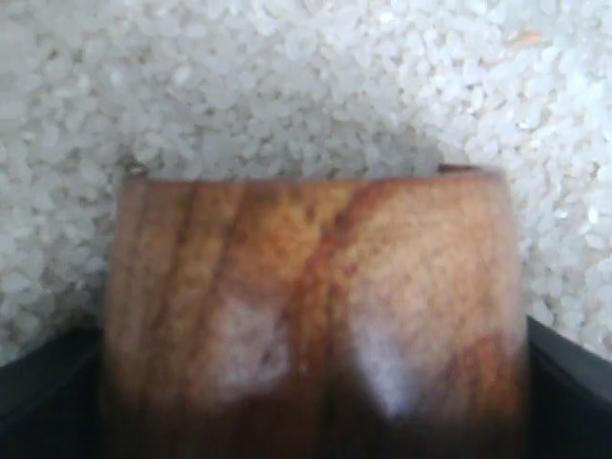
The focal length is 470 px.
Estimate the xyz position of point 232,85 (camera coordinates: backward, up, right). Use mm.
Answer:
(-104, 28, -16)

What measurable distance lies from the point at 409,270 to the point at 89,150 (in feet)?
0.233

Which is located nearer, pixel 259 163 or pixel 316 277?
pixel 316 277

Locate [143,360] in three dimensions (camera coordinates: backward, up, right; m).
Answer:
(-0.068, -0.021, -0.023)

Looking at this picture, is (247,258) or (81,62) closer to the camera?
(247,258)

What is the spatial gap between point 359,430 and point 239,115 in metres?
0.069

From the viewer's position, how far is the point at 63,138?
98 millimetres

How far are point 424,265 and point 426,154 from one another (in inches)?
2.02

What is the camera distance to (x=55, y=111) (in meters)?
0.098

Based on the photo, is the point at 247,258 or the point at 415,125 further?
the point at 415,125

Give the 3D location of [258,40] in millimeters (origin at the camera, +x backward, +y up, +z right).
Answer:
(-106, 39, -10)

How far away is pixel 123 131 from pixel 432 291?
0.071 metres

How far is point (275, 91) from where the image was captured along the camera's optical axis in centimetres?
10.6

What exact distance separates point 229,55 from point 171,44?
12mm

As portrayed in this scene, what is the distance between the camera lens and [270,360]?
6.3 centimetres

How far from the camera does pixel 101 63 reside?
0.328 ft

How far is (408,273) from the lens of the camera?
0.065 m

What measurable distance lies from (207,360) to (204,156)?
0.051 m

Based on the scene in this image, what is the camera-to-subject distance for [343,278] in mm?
63

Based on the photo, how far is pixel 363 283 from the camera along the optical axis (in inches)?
2.49

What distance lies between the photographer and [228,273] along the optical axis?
6.3cm
